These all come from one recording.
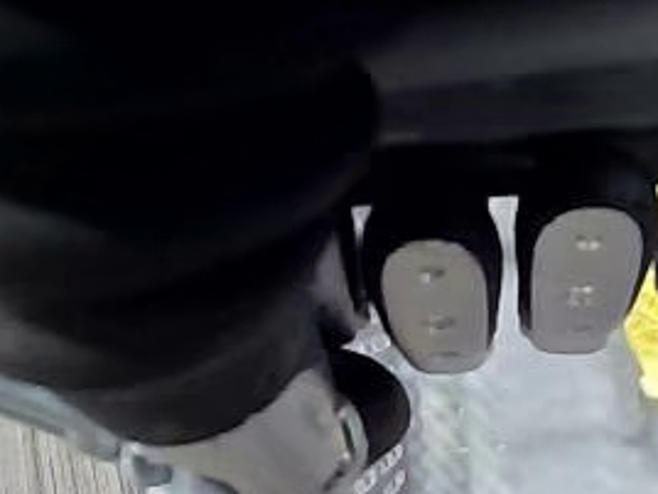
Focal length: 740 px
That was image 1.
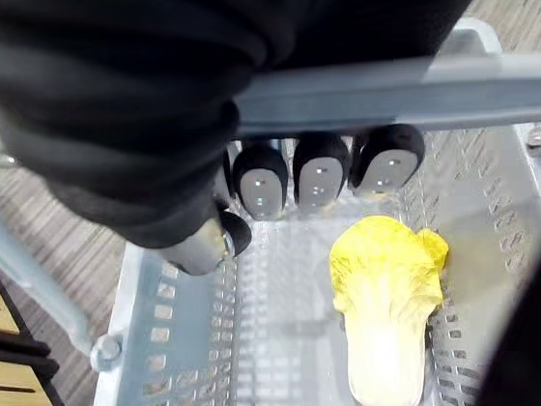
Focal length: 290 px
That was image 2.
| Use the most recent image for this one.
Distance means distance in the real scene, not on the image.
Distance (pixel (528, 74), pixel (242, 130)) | 68 mm |
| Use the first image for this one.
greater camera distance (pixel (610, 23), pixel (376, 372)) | pixel (376, 372) |
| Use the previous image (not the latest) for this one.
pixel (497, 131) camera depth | 80 mm |
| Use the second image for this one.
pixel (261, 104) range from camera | 75 mm |
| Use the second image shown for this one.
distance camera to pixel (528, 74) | 69 mm |
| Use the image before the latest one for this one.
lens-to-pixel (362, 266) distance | 91 mm |
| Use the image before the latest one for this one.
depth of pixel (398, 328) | 97 mm |
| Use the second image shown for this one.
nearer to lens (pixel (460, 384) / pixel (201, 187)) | pixel (201, 187) |
